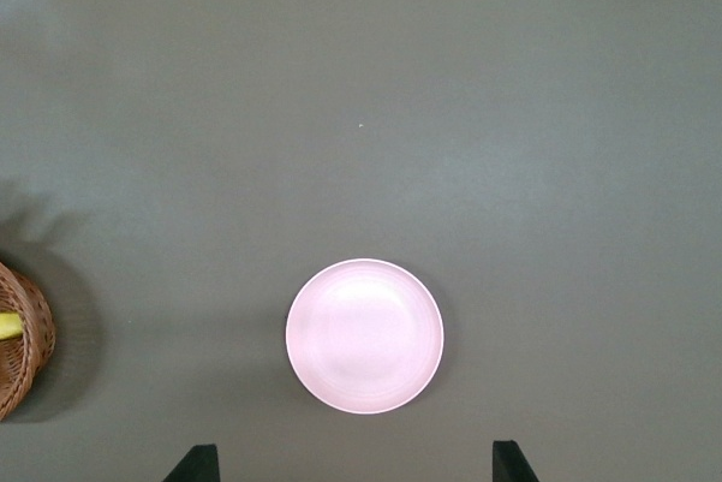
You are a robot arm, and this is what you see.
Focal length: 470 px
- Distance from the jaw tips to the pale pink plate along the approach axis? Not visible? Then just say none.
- 42.8cm
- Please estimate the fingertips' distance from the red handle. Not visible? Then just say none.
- none
